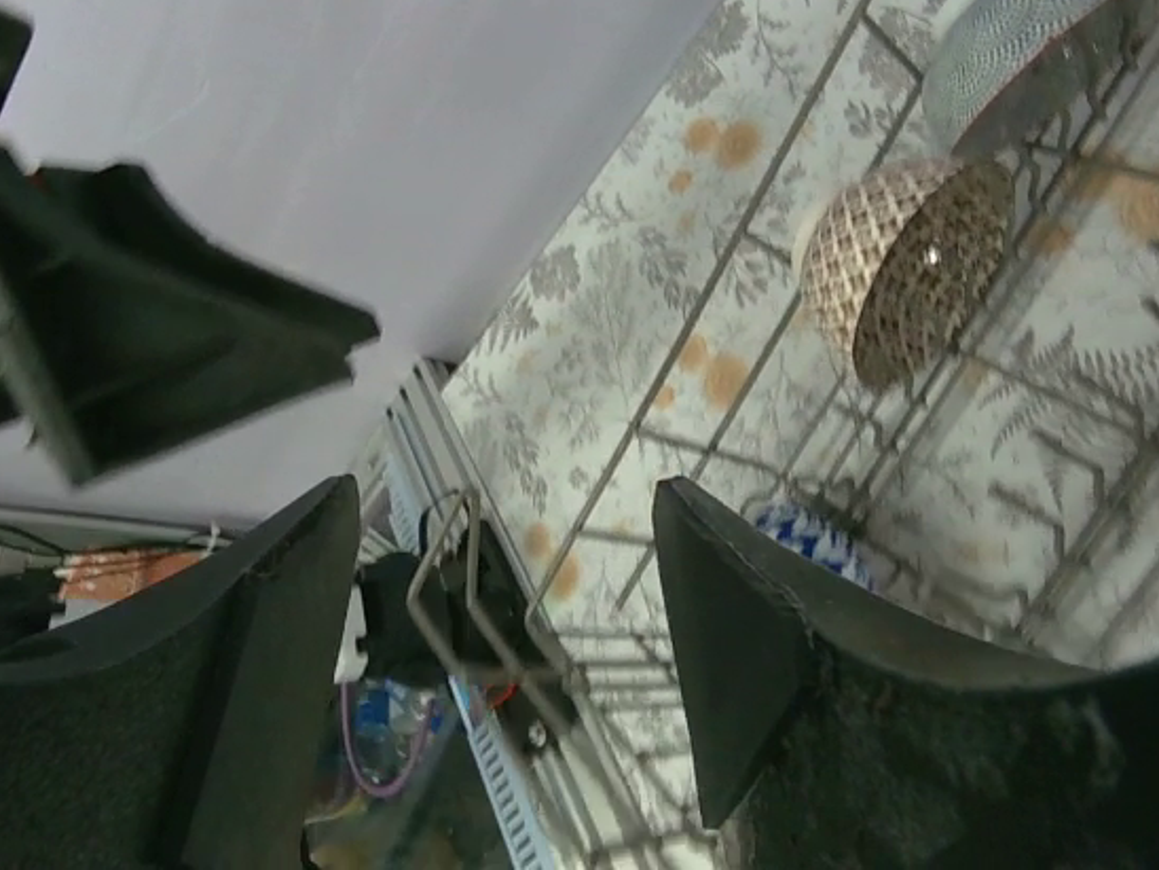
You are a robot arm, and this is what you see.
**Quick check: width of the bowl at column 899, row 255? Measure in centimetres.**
Maybe 10.7 cm.

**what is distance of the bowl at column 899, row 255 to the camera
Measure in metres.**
0.343 m.

